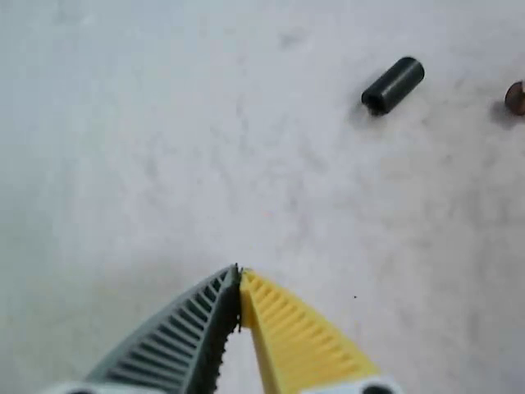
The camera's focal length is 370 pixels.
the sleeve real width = 1.7 centimetres
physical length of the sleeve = 3.6 centimetres
